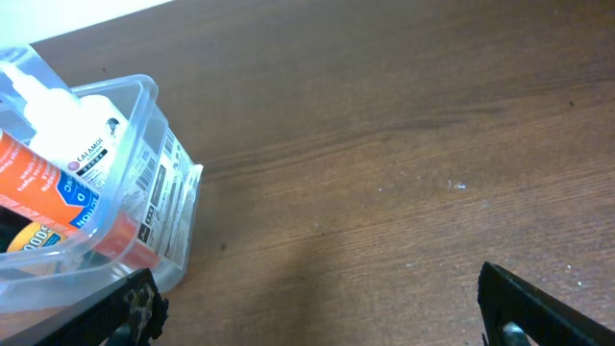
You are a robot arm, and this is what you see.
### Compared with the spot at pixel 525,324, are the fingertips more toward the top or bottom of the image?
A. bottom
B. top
B

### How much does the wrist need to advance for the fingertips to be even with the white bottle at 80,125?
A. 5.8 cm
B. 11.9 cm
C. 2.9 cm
B

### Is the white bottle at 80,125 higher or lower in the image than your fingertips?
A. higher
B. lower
A

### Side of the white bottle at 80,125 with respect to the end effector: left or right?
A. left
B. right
A

